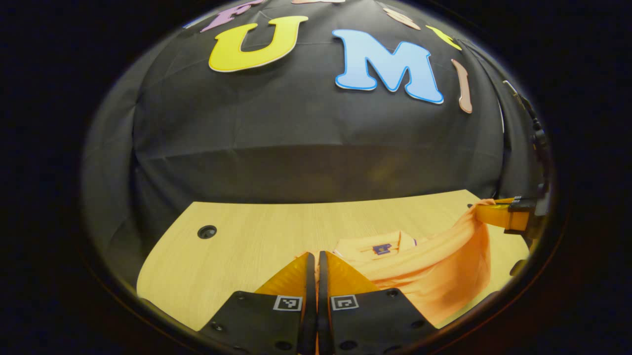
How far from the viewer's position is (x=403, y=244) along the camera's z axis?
0.273 meters

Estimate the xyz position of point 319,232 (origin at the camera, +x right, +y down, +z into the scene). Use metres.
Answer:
(0.008, 0.134, 0.346)

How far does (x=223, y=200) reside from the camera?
47.0 cm

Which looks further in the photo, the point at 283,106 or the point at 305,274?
the point at 283,106

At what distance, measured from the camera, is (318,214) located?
1.336 ft

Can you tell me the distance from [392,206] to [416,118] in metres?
0.329

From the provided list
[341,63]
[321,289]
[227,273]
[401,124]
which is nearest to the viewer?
[321,289]

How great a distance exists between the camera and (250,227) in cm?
35.0

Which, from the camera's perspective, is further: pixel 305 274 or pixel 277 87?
pixel 277 87

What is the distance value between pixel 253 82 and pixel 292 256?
1.664 feet

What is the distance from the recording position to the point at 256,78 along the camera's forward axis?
331 mm

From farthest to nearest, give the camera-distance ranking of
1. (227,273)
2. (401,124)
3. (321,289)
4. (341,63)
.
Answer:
(401,124), (341,63), (227,273), (321,289)

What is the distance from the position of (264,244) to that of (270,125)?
0.336 metres

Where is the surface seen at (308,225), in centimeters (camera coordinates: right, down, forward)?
(-2.0, 12.2, 36.8)

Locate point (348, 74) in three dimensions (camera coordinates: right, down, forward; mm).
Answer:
(90, -338, 338)

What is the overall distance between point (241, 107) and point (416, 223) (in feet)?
1.979

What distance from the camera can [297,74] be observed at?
336 mm

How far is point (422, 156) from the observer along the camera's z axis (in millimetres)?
431

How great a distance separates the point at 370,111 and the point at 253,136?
33.1 centimetres

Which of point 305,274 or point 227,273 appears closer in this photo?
point 305,274

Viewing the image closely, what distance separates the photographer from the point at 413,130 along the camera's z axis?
0.406 meters

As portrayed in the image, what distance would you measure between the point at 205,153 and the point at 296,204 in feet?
1.138

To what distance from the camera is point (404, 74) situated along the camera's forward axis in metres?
0.322
